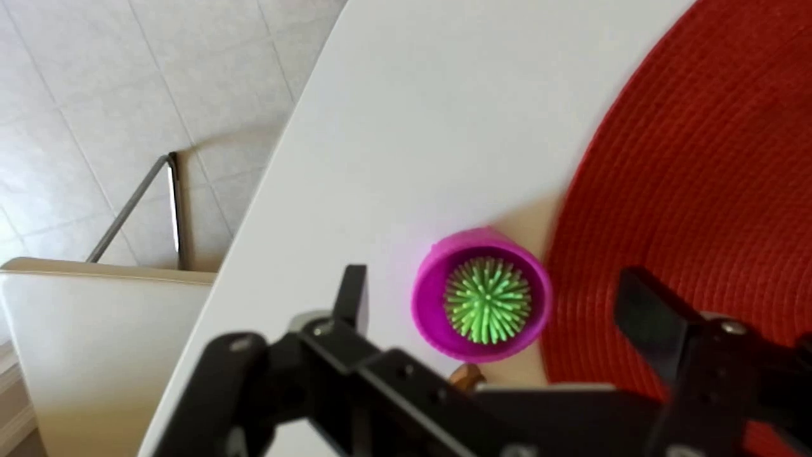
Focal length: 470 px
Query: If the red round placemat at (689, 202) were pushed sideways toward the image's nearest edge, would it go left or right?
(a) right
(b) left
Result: a
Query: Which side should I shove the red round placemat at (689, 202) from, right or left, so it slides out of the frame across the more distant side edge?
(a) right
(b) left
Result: a
